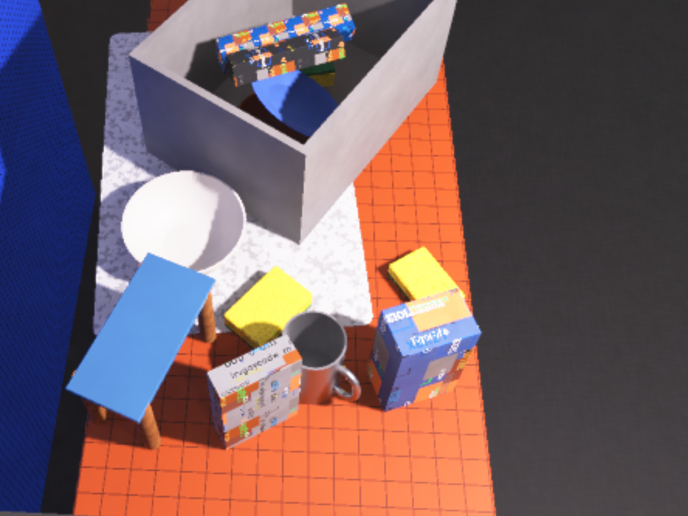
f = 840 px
what depth is the spot at pixel (521, 169) at
Report lengths in metres. Just the number.

2.55

Find the distance between the bowl at pixel (185, 220) and the sponge at pixel (267, 309). Report lengths in metres. Just the number.

0.21

Kindly provide the distance between the spot at pixel (364, 157) and the plate at pixel (296, 101). Report lengths in metres. Just the number.

0.14

Checking: how far is the bowl at pixel (185, 220) from my camera right now, in metres? Just the number.

1.25

If I'm looking through this camera, how far away is the plate at pixel (296, 101), in metres? Just the number.

1.28

